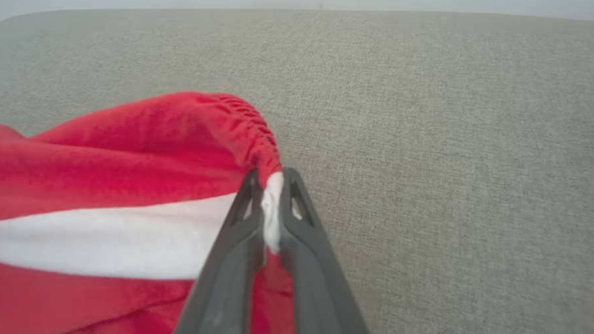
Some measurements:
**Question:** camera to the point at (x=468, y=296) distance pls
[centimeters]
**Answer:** Approximately 12.4 centimeters.

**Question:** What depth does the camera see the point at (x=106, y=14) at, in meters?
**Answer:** Approximately 0.359 meters.

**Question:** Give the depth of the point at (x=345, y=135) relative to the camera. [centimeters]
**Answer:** It's roughly 17.7 centimeters from the lens.

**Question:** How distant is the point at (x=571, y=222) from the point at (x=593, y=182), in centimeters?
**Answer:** About 2.8 centimeters, straight-line.

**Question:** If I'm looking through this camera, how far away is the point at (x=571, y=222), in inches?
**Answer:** Close to 5.4 inches.

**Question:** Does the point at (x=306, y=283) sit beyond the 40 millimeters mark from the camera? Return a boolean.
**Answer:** true

